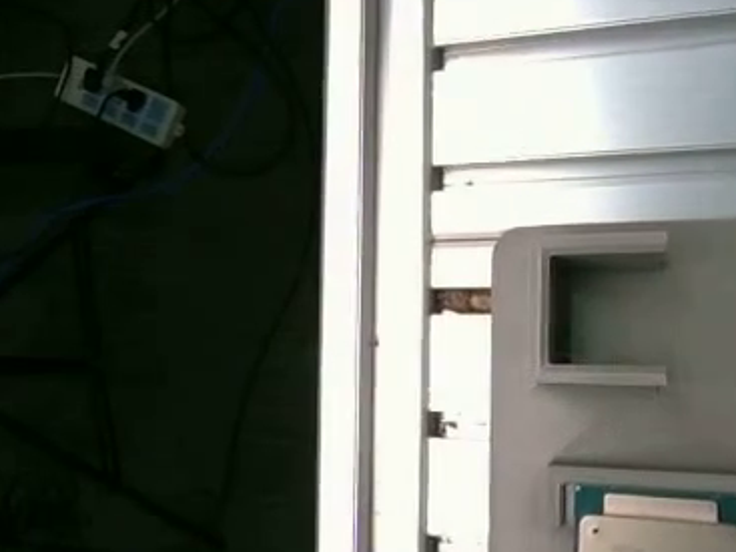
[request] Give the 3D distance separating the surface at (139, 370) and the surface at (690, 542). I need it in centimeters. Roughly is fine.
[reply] 100
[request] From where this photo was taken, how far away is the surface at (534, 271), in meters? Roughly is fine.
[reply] 0.22
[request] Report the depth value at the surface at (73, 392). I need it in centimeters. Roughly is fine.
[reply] 114
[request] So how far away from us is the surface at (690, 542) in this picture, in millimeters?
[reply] 196
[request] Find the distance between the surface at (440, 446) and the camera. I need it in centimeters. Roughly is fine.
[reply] 24
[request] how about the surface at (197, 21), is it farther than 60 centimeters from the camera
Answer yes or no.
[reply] yes
